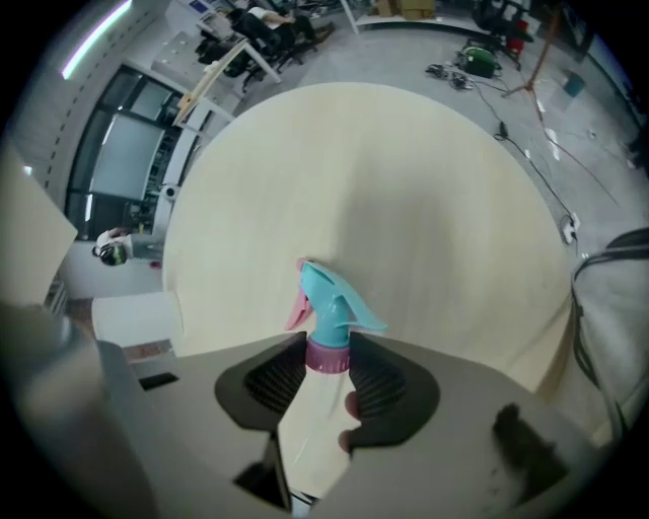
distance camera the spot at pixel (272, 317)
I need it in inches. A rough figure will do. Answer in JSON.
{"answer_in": 7}
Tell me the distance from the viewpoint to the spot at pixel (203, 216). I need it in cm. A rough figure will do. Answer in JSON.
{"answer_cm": 25}
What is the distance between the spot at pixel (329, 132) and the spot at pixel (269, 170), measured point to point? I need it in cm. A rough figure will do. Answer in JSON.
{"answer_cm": 9}
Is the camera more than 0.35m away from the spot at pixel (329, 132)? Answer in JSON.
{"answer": false}
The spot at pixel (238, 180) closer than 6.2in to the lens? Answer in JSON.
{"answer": false}
